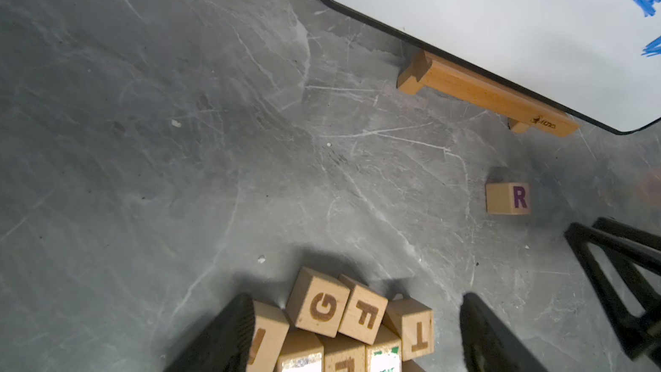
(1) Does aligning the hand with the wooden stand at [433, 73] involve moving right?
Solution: Yes
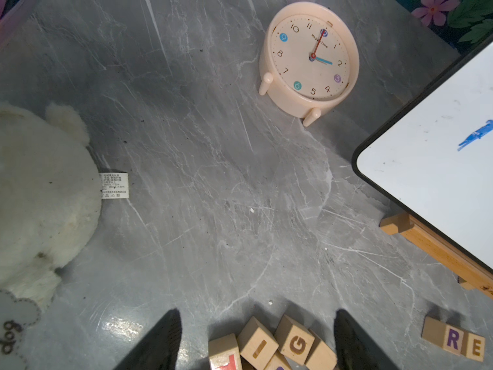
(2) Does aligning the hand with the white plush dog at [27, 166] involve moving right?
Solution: No
